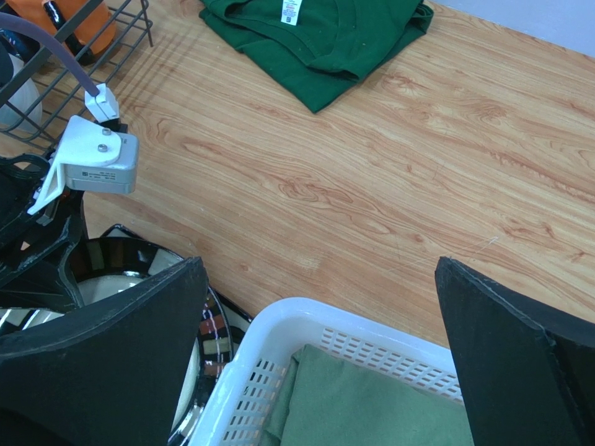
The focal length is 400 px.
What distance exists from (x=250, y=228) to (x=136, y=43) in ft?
0.97

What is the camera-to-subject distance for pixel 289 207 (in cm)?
43.4

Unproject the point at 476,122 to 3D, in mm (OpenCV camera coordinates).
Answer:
(213, -120, 461)

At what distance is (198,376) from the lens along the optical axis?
350 mm

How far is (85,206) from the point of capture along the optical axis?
1.469ft

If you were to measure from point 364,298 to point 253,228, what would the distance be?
13.6 cm

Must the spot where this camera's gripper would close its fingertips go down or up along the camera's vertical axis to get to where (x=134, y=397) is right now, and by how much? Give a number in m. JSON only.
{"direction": "down", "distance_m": 0.025}

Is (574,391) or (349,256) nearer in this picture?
(574,391)

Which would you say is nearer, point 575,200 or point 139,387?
point 139,387

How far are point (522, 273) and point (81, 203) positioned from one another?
1.325 ft

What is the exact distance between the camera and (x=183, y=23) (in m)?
0.54

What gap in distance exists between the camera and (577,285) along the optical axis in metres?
0.38

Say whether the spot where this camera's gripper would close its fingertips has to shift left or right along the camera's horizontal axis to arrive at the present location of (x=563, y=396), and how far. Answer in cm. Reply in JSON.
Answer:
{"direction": "right", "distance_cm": 3.8}

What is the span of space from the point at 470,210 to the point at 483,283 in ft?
1.12

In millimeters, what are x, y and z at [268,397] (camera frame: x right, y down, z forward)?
(-22, 139, 318)

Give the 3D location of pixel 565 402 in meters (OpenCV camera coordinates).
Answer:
(0.047, 0.032, 0.066)

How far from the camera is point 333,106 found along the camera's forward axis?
47.9cm

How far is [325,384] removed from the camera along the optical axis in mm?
307

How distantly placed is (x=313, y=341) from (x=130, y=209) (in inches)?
10.07

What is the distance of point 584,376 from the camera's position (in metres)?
0.06

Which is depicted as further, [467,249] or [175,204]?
[175,204]

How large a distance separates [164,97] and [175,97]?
14 millimetres

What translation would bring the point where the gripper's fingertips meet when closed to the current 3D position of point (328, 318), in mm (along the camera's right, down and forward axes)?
(13, 52, 135)

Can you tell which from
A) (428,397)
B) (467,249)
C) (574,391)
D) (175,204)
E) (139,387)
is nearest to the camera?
(574,391)

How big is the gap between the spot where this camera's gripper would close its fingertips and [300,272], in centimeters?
26.0

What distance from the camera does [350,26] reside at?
49.4 cm

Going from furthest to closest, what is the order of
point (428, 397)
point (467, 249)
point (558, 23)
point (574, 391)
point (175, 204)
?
point (558, 23) > point (175, 204) > point (467, 249) > point (428, 397) > point (574, 391)
